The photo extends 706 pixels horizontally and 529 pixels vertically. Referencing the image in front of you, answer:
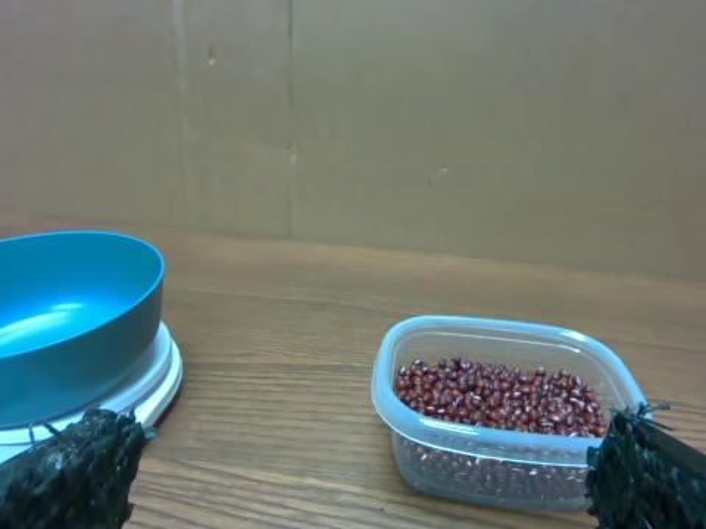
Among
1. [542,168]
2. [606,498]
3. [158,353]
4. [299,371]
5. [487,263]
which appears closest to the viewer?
[606,498]

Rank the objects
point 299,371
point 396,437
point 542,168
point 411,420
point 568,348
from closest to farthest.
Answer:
point 411,420
point 396,437
point 568,348
point 299,371
point 542,168

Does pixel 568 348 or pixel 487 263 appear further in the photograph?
pixel 487 263

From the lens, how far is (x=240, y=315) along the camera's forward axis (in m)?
0.48

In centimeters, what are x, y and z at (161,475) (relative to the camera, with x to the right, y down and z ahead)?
(-12.1, 13.3, 30.5)

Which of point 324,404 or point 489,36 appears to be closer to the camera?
point 324,404

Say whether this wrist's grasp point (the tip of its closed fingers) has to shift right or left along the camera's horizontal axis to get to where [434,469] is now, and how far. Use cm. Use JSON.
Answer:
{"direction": "right", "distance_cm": 4.3}

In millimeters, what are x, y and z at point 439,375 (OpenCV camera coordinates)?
(60, 77, 330)

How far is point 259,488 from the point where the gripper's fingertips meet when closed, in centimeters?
23.7

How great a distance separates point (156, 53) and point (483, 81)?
393 millimetres

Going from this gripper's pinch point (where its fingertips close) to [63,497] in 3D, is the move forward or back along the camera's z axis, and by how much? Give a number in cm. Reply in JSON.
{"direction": "back", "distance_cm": 2.0}

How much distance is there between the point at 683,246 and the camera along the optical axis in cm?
58.0

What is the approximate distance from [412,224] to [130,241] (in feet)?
1.16

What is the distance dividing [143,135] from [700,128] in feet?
2.22

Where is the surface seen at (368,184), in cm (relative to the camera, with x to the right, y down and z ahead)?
(2.0, -10.2, 61.0)

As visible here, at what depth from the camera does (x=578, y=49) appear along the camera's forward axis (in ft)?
1.67

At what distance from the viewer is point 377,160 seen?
1.954ft

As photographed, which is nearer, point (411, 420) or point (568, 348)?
point (411, 420)

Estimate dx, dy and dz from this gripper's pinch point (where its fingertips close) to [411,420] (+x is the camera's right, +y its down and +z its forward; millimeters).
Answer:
(28, 50, 161)

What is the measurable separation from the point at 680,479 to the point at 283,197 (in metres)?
0.60

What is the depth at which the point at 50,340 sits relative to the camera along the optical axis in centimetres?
36.7

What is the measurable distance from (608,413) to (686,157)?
397 millimetres

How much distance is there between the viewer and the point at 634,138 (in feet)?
1.76

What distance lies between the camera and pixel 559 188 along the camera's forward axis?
1.886ft

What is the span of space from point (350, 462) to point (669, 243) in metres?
0.51

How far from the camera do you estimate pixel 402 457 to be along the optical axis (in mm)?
287

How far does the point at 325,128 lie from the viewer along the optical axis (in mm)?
589
